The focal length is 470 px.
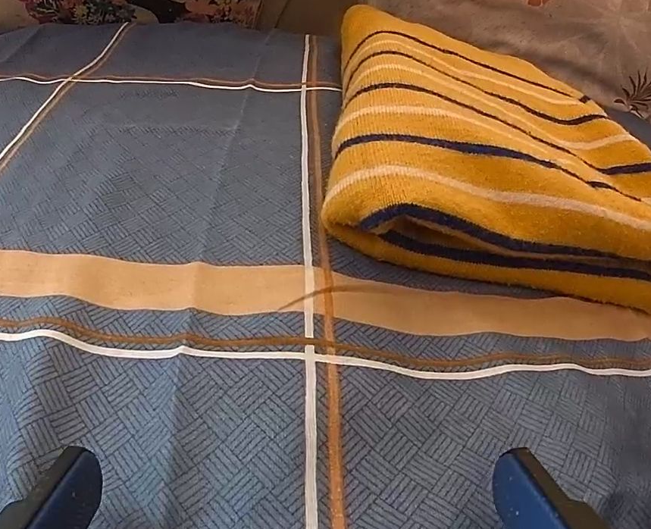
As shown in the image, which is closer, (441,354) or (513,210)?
(441,354)

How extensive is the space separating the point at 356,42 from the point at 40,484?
11.76 inches

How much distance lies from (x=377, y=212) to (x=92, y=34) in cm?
37.0

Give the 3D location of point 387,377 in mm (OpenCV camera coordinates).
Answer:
(21, 37, 152)

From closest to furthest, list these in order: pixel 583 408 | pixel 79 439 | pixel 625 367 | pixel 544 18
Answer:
pixel 79 439 < pixel 583 408 < pixel 625 367 < pixel 544 18

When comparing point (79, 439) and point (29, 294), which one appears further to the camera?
point (29, 294)

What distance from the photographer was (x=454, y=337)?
175mm

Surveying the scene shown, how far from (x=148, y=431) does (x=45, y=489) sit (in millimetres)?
47

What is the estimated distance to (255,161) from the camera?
0.245m

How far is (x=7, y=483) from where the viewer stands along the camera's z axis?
0.102 m

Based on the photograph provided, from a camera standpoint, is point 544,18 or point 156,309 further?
point 544,18

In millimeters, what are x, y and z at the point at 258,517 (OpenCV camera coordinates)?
(-17, 66, 109)

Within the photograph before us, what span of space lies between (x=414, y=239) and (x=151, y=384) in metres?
0.120

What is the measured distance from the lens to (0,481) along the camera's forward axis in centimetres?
10.2

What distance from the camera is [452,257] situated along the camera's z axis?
19.6 cm

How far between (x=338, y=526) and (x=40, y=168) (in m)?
0.234

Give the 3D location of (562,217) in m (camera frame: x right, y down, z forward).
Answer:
(0.104, -0.022, 0.186)

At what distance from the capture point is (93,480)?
96 mm

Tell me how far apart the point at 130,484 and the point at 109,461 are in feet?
0.035

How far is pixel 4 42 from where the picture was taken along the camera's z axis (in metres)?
0.331

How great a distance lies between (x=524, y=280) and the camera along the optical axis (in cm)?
20.2

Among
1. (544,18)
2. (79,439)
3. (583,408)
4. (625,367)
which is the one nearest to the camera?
(79,439)

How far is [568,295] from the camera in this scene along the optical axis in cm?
21.0
